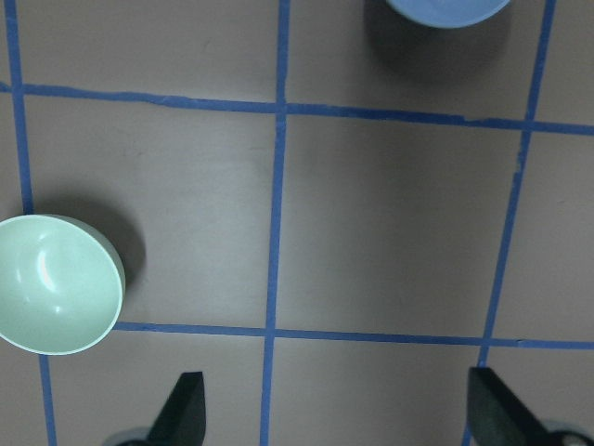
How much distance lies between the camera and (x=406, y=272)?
1.501 feet

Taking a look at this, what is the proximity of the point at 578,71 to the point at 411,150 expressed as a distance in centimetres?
17.3

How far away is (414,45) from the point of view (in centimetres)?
39.8

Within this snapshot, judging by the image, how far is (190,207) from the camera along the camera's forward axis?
0.429m

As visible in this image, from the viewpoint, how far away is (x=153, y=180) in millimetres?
420

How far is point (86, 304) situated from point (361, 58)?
35.9 cm

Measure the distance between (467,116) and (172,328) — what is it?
372 millimetres

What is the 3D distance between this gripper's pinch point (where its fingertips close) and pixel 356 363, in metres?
0.343

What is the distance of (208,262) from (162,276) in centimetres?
5.0

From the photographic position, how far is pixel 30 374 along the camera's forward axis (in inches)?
18.55

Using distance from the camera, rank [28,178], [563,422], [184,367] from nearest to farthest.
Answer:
[28,178] < [184,367] < [563,422]

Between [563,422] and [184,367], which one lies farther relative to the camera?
[563,422]

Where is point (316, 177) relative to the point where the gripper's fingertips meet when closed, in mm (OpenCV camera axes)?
(5, -105, 266)

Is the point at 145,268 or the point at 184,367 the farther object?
the point at 184,367

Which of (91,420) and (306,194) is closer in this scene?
(306,194)

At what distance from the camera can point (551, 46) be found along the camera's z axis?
0.403 meters

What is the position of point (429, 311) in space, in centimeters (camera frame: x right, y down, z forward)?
(14.2, 9.5, 47.1)

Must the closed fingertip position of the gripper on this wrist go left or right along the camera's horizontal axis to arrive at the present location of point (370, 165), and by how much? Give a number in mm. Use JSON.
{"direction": "right", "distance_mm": 58}

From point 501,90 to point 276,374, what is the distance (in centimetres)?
37.6

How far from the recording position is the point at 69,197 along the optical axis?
42.1cm

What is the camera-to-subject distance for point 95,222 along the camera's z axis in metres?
0.429

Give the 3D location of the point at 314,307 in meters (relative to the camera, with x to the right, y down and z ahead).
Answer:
(0.016, 0.089, 0.464)

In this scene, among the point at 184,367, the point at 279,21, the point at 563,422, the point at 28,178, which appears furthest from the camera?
the point at 563,422

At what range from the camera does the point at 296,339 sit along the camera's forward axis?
0.474m

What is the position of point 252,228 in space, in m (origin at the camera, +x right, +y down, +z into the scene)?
(-0.047, 0.003, 0.438)

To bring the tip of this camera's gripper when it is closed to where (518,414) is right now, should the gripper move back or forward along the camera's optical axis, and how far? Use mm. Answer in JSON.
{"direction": "back", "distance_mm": 46}

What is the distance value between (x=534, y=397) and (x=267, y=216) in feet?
1.250
